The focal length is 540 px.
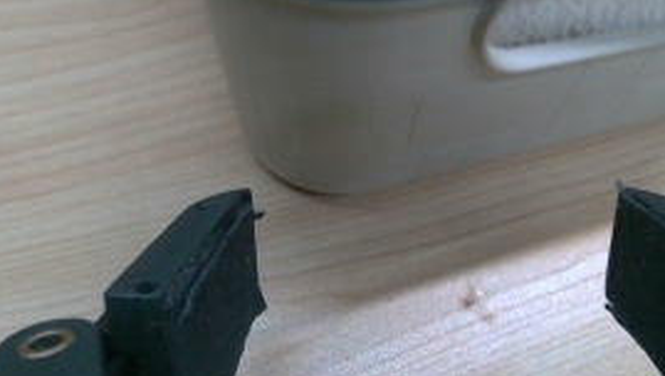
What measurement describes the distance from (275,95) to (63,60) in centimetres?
10.2

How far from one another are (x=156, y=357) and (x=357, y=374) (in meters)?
0.07

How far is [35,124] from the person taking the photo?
6.66 inches

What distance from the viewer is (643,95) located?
0.15 metres

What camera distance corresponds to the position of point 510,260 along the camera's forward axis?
0.480 feet

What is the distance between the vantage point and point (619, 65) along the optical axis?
0.421 feet

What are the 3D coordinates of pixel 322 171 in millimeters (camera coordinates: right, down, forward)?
(-2, -4, 144)

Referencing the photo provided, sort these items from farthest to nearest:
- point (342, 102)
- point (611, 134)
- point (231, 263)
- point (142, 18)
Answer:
1. point (142, 18)
2. point (611, 134)
3. point (342, 102)
4. point (231, 263)

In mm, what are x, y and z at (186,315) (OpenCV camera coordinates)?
(-19, 17, 72)

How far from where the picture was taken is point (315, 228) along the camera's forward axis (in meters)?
0.15

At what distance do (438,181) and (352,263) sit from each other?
3.7 cm

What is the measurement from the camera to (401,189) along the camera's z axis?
0.519 ft

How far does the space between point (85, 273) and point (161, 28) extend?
9.2cm

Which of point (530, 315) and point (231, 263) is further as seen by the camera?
point (530, 315)

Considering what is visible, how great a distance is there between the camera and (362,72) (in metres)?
0.11

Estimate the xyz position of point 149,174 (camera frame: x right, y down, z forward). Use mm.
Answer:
(-53, -4, 160)

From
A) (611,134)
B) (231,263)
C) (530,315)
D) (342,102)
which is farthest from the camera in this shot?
(611,134)

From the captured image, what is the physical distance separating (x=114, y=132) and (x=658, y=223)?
148 millimetres

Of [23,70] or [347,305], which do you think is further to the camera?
[23,70]

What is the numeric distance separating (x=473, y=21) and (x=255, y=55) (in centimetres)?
4.3

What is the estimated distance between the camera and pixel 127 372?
2.72 inches

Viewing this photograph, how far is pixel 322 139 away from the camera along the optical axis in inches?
5.12

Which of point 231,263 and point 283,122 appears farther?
point 283,122
